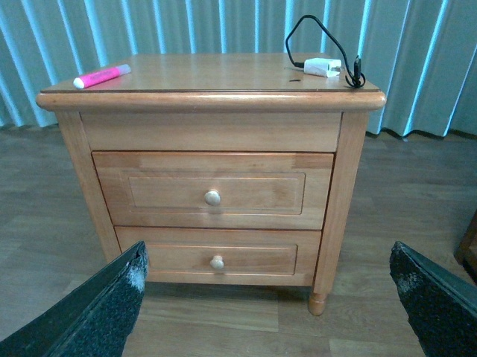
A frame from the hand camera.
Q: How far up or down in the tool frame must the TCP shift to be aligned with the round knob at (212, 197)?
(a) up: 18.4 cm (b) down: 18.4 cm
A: b
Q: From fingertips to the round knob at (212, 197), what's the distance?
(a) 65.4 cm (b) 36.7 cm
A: b
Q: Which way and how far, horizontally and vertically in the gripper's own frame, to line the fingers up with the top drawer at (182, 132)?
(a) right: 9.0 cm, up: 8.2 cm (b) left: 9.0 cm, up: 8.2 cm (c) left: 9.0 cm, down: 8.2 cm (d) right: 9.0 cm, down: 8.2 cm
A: c
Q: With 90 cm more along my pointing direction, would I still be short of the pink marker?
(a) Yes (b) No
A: b
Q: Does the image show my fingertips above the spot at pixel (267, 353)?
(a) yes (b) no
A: a
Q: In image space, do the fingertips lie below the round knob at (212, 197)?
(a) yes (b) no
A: a
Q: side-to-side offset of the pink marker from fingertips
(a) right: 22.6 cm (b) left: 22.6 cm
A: b
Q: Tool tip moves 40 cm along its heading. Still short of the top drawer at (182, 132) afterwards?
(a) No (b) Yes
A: a
